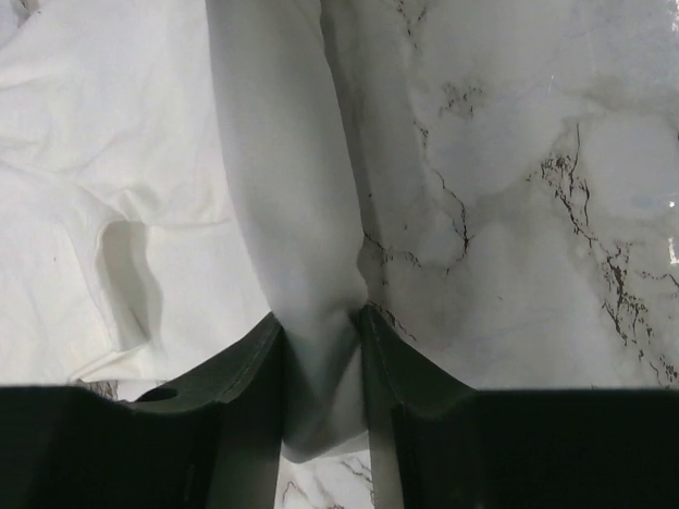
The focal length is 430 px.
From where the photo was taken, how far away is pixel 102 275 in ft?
0.76

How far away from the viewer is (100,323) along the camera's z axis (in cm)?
25.2

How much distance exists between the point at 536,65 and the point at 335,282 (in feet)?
0.33

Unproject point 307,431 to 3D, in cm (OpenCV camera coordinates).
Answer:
(-1.0, 5.5, 13.1)

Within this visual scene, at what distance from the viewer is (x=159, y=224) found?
229mm

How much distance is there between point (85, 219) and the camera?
0.832 feet

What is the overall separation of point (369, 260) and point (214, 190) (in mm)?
85

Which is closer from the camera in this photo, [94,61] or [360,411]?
[360,411]

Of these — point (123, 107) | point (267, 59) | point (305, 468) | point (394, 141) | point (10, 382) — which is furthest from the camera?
point (10, 382)

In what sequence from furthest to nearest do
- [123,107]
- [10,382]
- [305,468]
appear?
[10,382], [123,107], [305,468]

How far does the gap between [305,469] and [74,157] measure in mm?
222

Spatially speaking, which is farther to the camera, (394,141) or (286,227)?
(394,141)

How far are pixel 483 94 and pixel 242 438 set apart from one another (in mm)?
136

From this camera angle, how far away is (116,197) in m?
0.24

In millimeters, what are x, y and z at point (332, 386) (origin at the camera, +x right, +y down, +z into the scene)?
(-2, 42, 133)

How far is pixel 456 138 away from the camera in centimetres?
15.7

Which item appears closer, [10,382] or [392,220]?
[392,220]

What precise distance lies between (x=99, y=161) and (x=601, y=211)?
9.87 inches

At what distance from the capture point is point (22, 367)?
29.7 cm

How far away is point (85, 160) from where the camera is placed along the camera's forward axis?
0.25 meters

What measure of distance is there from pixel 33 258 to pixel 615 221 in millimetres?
327

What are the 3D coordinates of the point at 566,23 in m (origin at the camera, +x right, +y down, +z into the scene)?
(0.074, -0.075, 0.137)

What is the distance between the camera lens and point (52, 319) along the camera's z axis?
27.4cm
